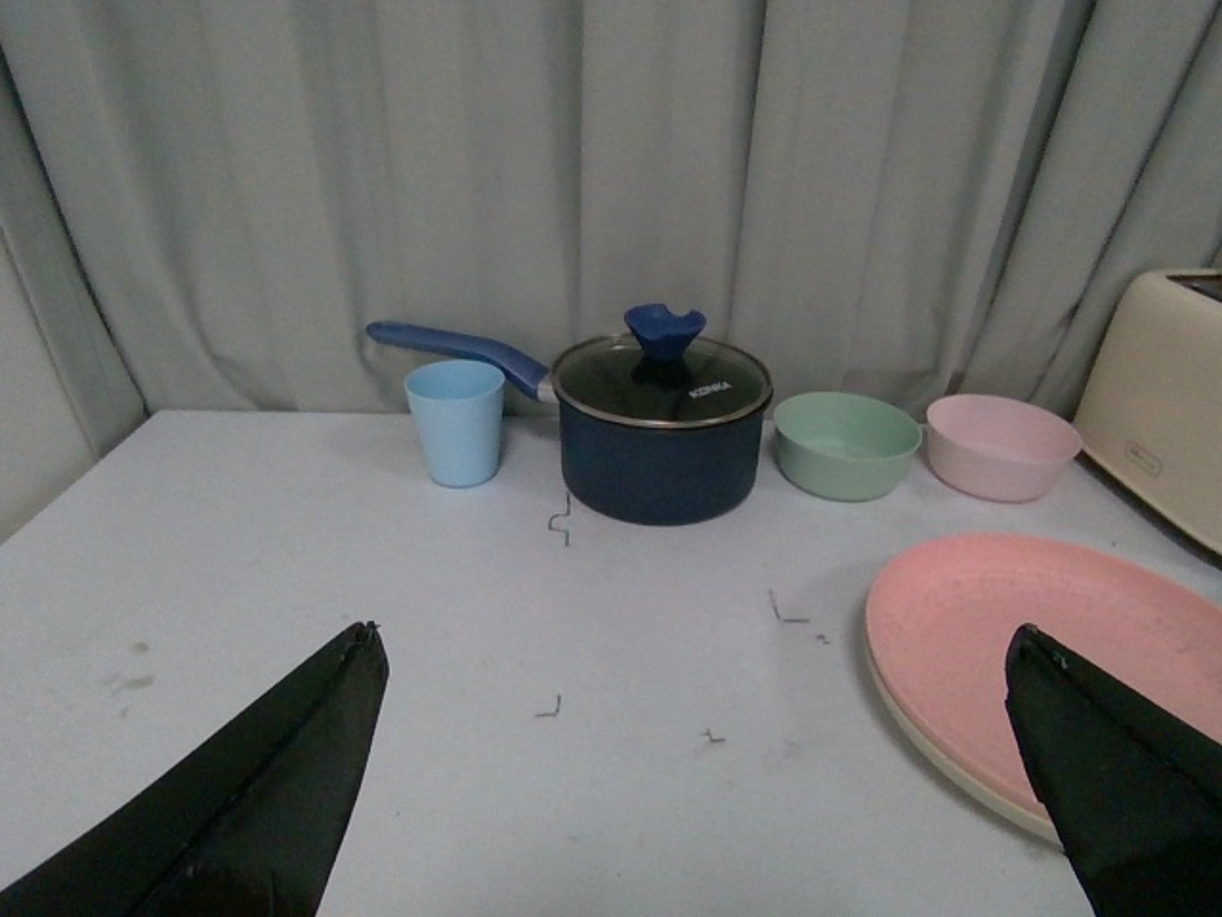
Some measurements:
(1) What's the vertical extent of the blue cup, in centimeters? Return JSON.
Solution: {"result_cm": 8.4}
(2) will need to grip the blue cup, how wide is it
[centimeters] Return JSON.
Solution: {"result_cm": 6.4}
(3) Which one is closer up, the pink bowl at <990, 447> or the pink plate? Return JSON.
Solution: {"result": "pink plate"}
